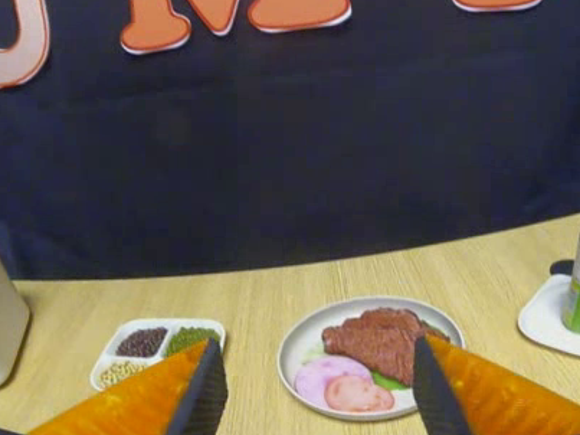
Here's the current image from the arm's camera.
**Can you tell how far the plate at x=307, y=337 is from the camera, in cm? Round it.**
56 cm

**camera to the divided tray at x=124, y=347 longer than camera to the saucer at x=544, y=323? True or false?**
true

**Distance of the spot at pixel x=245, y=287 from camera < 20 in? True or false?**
false

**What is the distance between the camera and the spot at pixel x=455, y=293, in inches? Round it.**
23 in

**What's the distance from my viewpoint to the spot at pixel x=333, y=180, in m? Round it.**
0.78 m

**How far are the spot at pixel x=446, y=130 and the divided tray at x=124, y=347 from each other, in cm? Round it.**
61 cm

